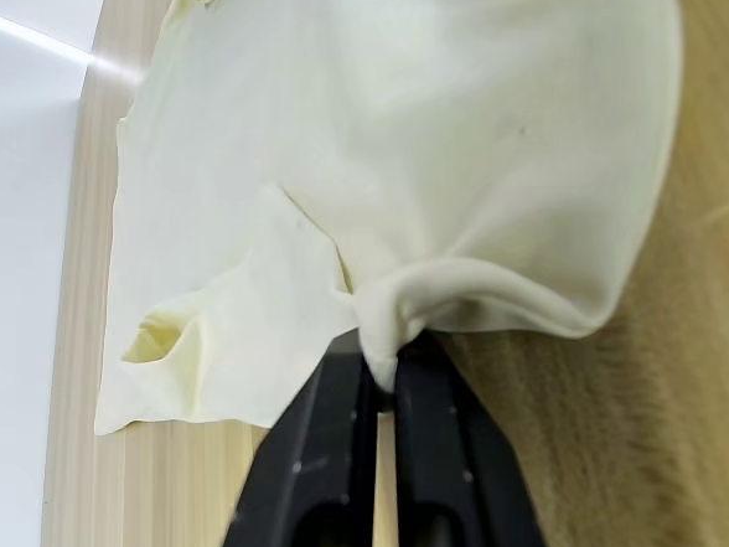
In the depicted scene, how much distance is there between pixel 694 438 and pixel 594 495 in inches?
0.86

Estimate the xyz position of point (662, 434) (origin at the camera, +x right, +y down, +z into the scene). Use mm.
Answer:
(56, 30, 67)

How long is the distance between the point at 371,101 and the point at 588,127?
6.2 centimetres

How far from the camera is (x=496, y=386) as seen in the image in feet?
0.278

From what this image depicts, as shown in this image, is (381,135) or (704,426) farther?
(381,135)

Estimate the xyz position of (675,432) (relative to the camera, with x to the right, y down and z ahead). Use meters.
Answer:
(0.058, 0.029, 0.066)

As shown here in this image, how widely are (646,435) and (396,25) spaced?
121 mm

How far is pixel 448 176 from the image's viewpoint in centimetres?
9.4

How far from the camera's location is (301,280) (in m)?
0.127

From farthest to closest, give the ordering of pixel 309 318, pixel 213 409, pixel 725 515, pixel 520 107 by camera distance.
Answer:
pixel 213 409
pixel 309 318
pixel 520 107
pixel 725 515

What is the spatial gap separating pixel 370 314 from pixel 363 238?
39 millimetres

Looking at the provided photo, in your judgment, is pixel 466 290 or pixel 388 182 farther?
pixel 388 182

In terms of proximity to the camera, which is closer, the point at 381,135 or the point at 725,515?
the point at 725,515

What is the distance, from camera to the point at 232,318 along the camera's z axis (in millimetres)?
163

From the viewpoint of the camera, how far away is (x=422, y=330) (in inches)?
3.16

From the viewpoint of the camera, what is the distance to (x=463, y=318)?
79 mm

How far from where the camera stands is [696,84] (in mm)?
70

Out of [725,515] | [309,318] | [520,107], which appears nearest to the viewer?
[725,515]

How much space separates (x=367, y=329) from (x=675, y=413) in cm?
6.0

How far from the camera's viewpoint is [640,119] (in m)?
0.069

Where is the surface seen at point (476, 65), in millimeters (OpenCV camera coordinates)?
(27, -50, 92)

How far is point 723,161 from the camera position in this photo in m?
0.067

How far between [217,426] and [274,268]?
0.083 meters
